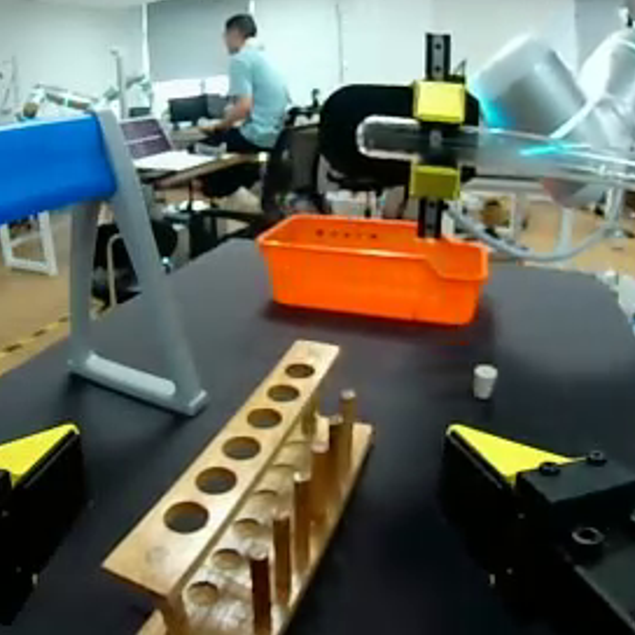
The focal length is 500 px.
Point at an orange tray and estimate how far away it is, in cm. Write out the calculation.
Pixel: (379, 262)
Edges: (263, 255), (485, 281)
Apparent size = sqrt((485 - 263)^2 + (281 - 255)^2) = 224 px
Real size ≈ 28.0 cm
Depth = focal length * real size / apparent size = 500 * 28.0 / 224 = 62.5 cm
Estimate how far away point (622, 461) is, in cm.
30.5
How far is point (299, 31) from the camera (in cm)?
524.3
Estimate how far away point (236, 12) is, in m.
5.465
